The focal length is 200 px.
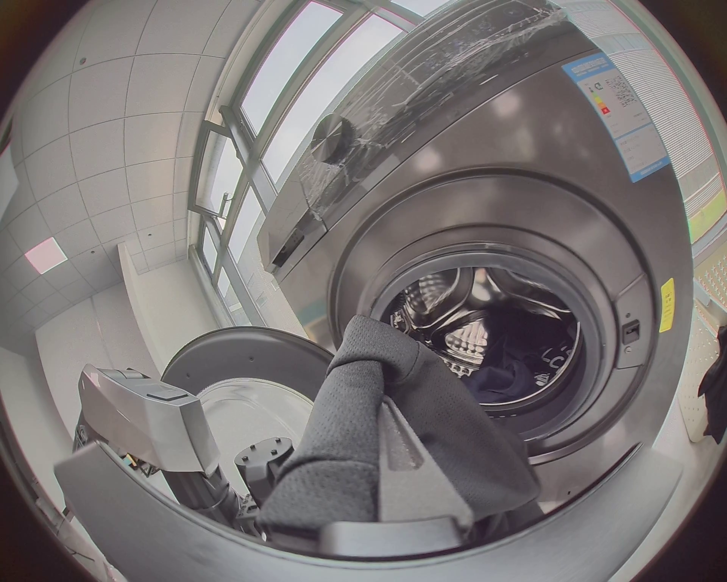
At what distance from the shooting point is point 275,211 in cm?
31.0

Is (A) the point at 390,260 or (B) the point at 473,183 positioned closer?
(B) the point at 473,183

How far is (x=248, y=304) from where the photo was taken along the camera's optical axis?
2.433 meters

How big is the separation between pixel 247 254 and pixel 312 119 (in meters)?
1.655

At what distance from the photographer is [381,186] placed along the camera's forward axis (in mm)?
190

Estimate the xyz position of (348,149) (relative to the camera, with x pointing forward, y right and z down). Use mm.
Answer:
(184, -17, -152)

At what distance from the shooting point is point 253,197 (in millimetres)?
1612

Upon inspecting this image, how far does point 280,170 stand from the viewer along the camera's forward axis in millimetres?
1352

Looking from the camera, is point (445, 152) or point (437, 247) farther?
point (437, 247)

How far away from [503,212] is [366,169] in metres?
0.140

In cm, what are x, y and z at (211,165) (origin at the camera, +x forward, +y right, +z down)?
(173.3, -182.1, -149.3)

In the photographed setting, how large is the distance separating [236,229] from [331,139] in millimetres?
2488

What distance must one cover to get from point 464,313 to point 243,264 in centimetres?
261.6

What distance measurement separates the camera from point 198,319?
2.894m

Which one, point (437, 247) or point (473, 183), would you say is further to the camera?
point (437, 247)

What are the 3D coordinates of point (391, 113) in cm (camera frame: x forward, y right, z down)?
(14.4, 2.6, -16.6)

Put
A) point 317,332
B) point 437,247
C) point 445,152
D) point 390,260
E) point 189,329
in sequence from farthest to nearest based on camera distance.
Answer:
point 189,329
point 317,332
point 390,260
point 437,247
point 445,152

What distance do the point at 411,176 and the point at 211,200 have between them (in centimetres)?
326.4

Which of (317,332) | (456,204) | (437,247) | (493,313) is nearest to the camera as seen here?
(456,204)

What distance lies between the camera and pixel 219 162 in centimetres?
175.0

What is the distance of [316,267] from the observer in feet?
0.986

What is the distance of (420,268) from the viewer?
0.681ft

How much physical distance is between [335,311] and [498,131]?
308mm
